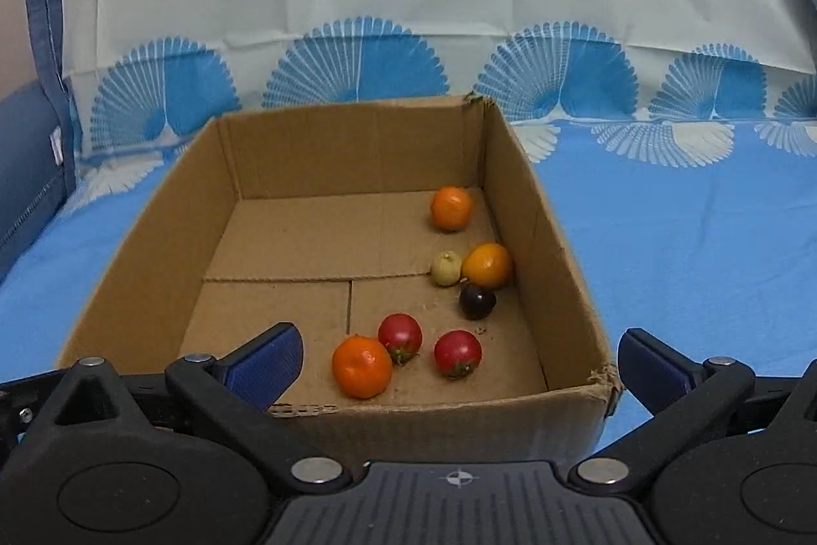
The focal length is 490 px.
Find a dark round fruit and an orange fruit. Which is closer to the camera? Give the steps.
Dark round fruit: at (478, 300), depth ≈ 35.5 cm
Orange fruit: at (362, 367), depth ≈ 28.4 cm
Compare the depths: 28.4 < 35.5
Closer to the camera: orange fruit
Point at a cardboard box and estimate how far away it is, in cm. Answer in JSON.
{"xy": [294, 214], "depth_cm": 47.6}
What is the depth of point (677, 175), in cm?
59.3
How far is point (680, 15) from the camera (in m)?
0.685
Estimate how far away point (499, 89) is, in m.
0.698
